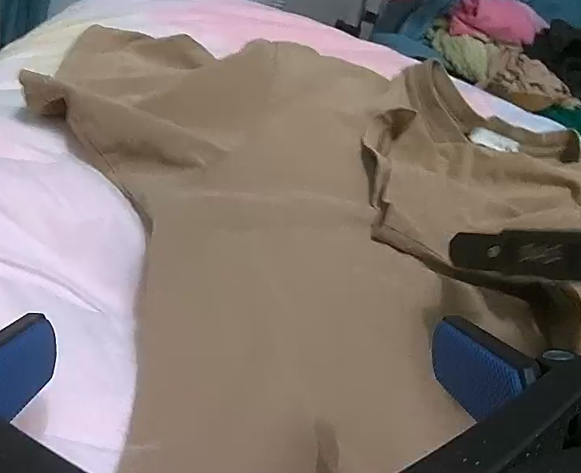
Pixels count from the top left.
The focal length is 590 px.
viewer distance to the spot at pixel (462, 354):
12 cm
3D dist the spot at pixel (462, 354) to the spot at pixel (268, 437):
11 cm
greater camera distance (the spot at pixel (16, 339), the spot at pixel (544, 433)):
the spot at pixel (16, 339)
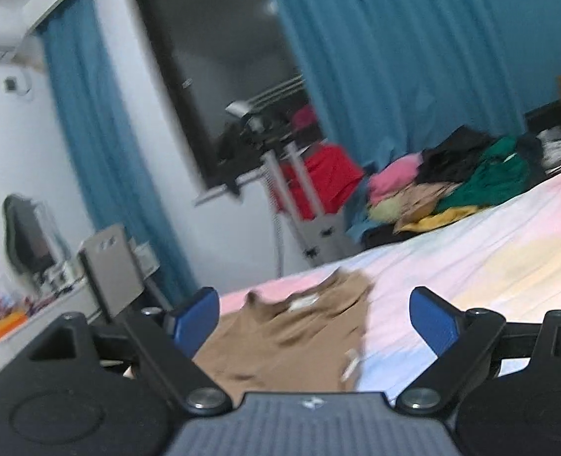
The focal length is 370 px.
viewer distance to the spot at pixel (247, 218):
208 cm
3D dist the spot at pixel (247, 218) to the spot at pixel (268, 247):
20 cm
greater camera distance (the spot at pixel (268, 247), the spot at pixel (8, 237)):
the spot at pixel (268, 247)
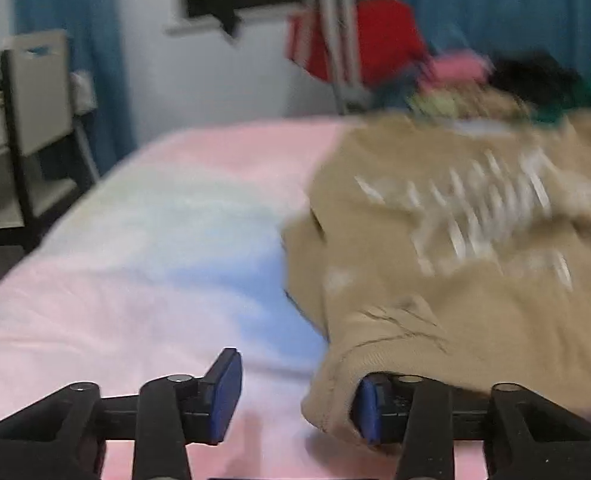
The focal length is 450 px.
viewer distance to the spot at pixel (175, 63):
177 cm
3D dist the spot at pixel (78, 60) to the spot at pixel (267, 320):
195 cm
greater camera distance (the spot at pixel (267, 320), the spot at pixel (371, 47)):
the spot at pixel (371, 47)
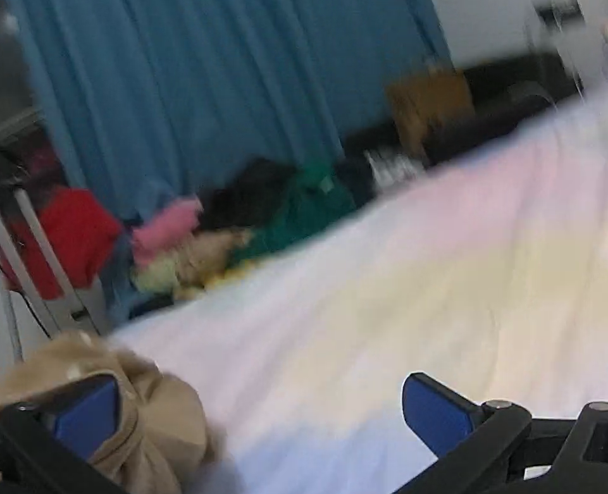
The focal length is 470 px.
viewer distance to the spot at pixel (107, 136):
148 cm
3D dist the spot at pixel (433, 34) to the spot at pixel (364, 122):
56 cm
greater camera distance (the spot at pixel (312, 300), the spot at pixel (364, 122)):
the spot at pixel (364, 122)
